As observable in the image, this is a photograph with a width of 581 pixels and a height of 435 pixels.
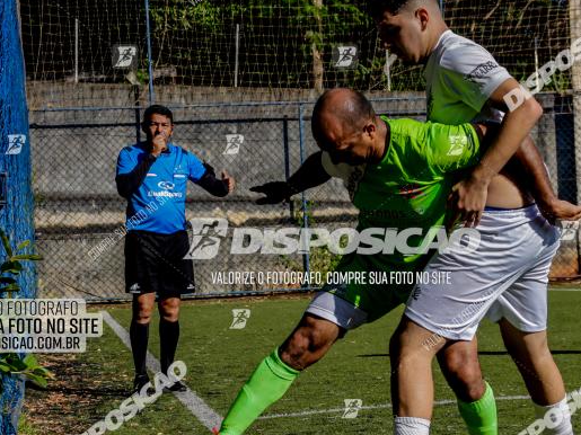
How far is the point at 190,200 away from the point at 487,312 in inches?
493

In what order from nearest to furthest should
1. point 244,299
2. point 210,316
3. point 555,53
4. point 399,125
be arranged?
point 399,125, point 210,316, point 244,299, point 555,53

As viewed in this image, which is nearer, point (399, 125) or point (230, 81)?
point (399, 125)

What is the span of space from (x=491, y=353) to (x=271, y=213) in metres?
8.22

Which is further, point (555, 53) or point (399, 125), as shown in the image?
point (555, 53)

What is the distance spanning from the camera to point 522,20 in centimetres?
2051

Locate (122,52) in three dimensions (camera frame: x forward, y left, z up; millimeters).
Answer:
(17879, 2811, 2766)

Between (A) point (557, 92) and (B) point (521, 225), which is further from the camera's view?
(A) point (557, 92)

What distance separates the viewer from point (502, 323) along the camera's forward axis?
4.94 m

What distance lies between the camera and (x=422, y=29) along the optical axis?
469cm

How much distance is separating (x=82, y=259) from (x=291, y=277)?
334 centimetres

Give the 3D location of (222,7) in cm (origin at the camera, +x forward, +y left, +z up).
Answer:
(2025, 128, 400)

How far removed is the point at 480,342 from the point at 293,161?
286 inches

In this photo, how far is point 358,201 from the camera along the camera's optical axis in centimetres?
464

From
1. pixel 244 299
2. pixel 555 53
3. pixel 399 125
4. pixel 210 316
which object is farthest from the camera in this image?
pixel 555 53

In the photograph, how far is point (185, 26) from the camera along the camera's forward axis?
772 inches

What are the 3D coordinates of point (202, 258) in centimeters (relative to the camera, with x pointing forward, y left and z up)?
(1683, 140, -66)

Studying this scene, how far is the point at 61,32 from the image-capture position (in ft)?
60.9

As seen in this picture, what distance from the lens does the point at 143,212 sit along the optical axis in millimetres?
8378

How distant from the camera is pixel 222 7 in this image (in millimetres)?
20247

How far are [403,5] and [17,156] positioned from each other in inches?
249

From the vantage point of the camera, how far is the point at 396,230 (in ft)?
15.0

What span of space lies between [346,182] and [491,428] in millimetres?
1306
